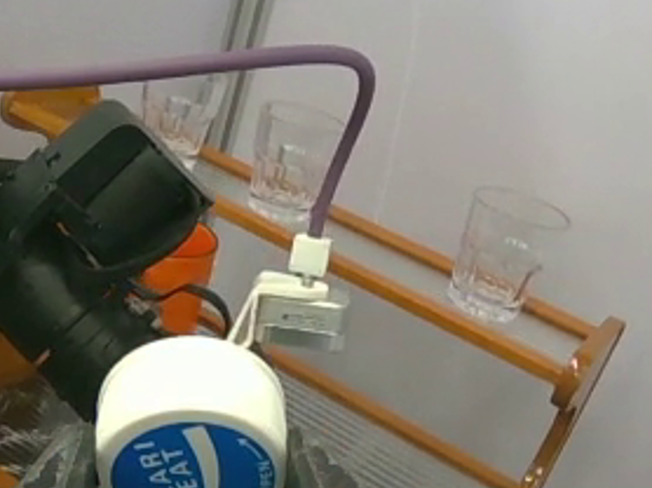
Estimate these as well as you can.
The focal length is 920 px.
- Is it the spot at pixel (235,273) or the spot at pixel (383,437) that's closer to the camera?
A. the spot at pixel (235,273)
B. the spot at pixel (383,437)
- B
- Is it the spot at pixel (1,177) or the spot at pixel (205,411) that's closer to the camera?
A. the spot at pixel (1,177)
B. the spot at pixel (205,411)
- B
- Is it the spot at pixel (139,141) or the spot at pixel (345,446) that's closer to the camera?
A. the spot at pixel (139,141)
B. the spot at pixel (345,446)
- A
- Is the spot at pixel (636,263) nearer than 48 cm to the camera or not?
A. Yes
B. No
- B
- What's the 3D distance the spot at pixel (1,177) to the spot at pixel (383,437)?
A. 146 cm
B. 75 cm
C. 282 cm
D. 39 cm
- D
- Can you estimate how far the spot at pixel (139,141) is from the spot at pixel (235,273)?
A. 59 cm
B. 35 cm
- A
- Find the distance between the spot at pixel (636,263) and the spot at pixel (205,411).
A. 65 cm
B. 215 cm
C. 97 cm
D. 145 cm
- A
